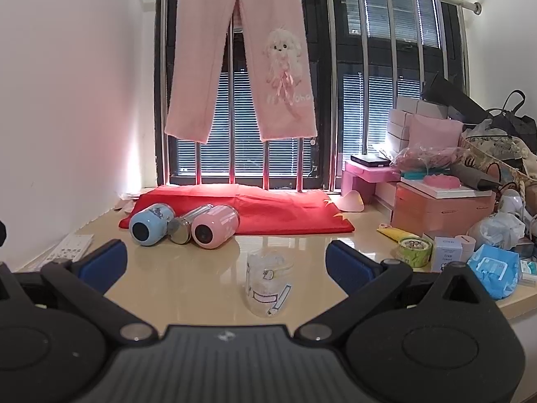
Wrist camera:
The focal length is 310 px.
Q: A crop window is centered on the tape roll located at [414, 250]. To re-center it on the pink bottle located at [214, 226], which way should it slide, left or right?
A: Left.
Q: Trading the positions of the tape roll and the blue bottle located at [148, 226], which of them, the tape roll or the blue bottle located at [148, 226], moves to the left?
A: The tape roll.
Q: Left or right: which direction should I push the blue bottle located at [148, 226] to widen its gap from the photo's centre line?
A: Left.
